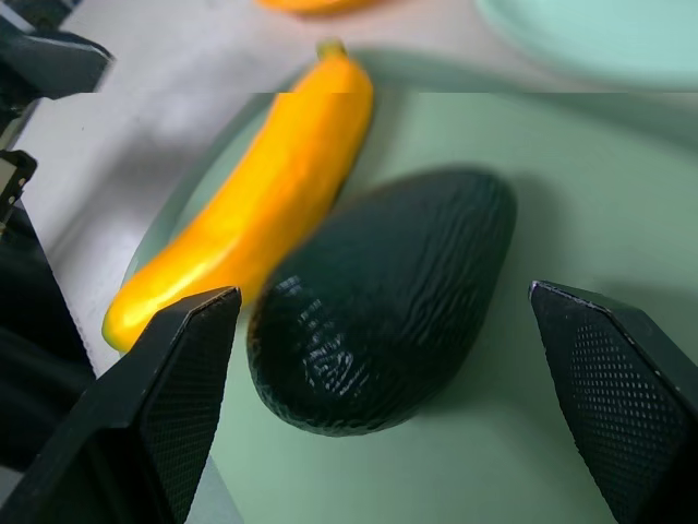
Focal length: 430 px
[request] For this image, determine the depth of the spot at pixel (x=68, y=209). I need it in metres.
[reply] 0.317 m.
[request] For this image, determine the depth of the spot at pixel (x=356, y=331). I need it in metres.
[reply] 0.096 m.
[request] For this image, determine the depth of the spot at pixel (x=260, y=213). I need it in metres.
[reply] 0.156 m.
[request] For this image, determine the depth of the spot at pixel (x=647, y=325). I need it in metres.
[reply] 0.070 m.
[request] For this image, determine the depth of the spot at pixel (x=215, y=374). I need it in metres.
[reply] 0.084 m.
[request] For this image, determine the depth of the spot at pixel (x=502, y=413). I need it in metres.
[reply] 0.109 m.
